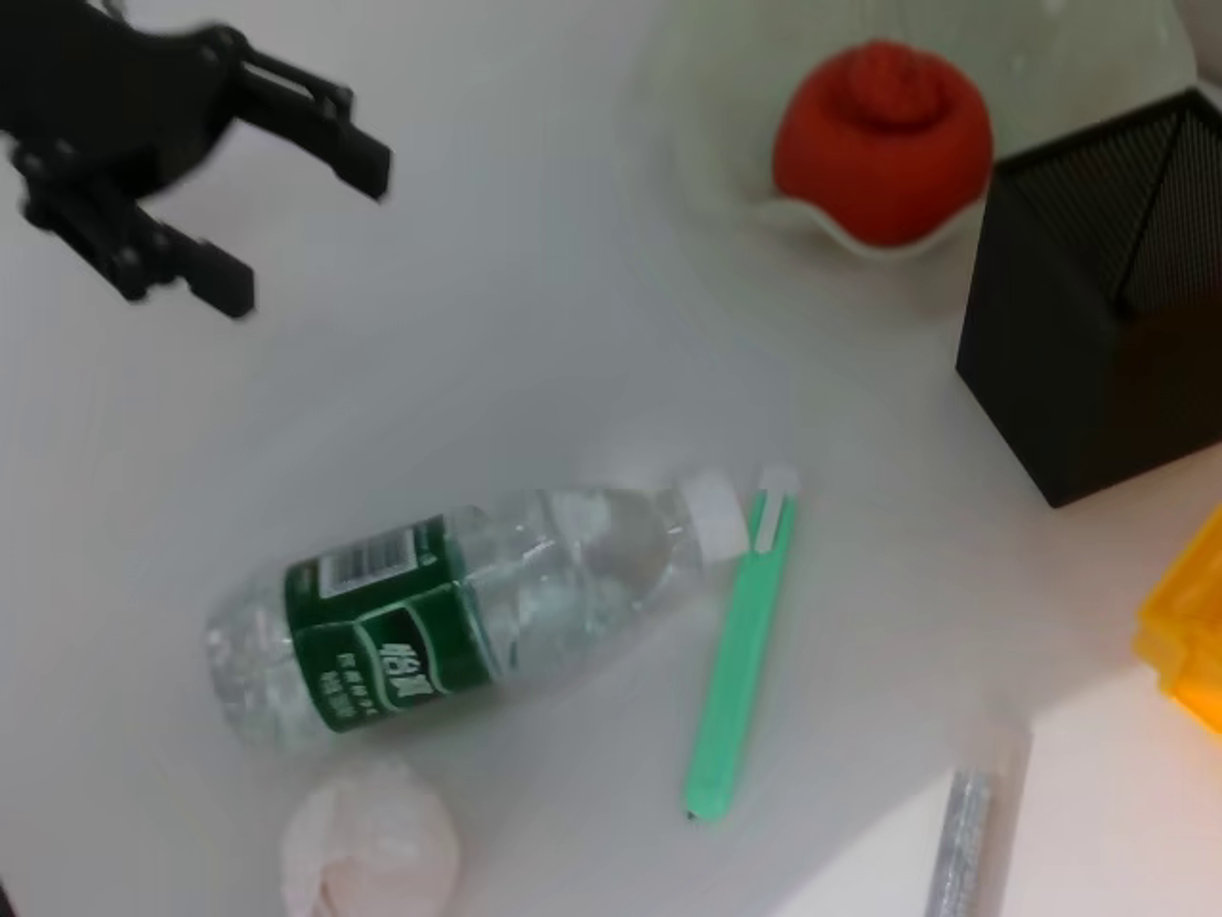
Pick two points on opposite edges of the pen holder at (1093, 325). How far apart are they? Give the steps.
Actual span ≈ 12.2 cm
Opposite edges: (1089, 130), (1089, 493)
Span in the image = 493 - 130 = 363 px
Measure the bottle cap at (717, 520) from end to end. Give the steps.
Actual span ≈ 3.4 cm
Opposite edges: (701, 472), (730, 558)
Span in the image = √((730 - 701)² + (558 - 472)²) = 91 px
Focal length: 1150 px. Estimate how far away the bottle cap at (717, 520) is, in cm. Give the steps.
Depth = focal length × actual span / span in the image = 1150 × 3.4 / 91 = 43.0 cm
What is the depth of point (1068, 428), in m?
0.374
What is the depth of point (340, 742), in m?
0.402
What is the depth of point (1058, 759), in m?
0.365
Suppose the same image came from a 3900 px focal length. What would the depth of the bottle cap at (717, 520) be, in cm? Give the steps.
Depth = focal length × actual span / span in the image = 3900 × 3.4 / 91 = 145.7 cm
